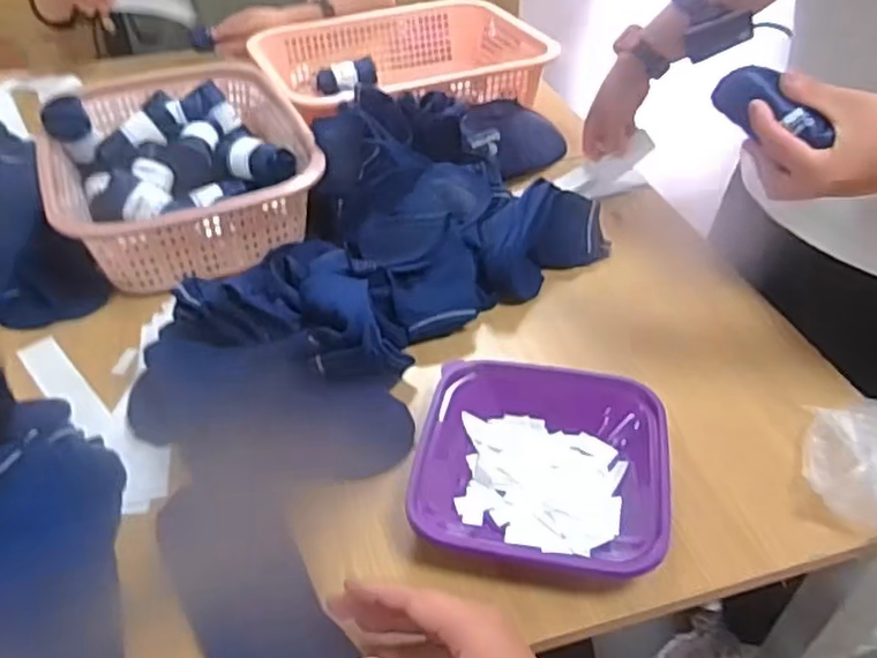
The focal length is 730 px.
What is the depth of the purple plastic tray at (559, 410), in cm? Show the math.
Opposite edges: (409, 471), (670, 471)
True span ≈ 20.5 cm
Span in pixels = 670 − 409 = 261 px
Distance from the camera = focal length × true span / span in pixels = 730 × 20.5 / 261 = 57.3 cm
